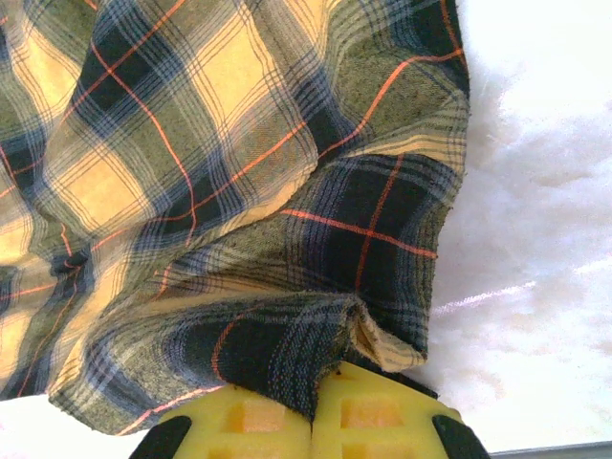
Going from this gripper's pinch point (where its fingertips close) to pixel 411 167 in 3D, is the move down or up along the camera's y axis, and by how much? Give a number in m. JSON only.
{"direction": "up", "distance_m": 0.061}

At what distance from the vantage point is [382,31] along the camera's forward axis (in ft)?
0.515

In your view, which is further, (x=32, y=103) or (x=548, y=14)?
(x=32, y=103)

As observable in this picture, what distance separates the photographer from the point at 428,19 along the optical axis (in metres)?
0.156

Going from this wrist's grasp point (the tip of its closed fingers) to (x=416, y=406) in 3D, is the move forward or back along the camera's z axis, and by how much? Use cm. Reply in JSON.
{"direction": "back", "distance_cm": 2.6}

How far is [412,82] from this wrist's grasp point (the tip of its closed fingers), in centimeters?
12.3

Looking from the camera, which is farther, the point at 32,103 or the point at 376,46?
the point at 32,103

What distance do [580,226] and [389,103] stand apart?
0.343 feet

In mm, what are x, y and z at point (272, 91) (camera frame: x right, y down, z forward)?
(-18, -75, 199)

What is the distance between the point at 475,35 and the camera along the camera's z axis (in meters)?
0.165

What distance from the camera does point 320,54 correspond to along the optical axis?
177 millimetres

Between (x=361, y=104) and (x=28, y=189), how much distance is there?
0.273m

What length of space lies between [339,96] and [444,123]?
0.050 meters

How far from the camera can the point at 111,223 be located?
26.9cm

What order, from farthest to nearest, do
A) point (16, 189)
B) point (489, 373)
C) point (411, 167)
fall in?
point (16, 189), point (489, 373), point (411, 167)

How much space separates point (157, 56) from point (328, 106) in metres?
0.116

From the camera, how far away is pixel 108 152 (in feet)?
0.831

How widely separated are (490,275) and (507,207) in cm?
3.6

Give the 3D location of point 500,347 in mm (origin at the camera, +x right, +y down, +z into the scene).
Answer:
(104, 61, 199)

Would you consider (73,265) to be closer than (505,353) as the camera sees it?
No

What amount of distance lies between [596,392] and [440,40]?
187 mm

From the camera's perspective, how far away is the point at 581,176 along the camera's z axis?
0.541ft

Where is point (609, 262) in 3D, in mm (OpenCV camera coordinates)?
(139, 13, 170)

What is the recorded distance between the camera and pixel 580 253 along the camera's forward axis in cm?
17.3

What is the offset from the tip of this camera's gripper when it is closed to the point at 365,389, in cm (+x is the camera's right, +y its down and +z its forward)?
(1.1, -0.5, -2.0)

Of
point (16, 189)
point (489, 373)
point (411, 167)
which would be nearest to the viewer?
point (411, 167)

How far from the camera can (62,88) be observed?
0.849ft
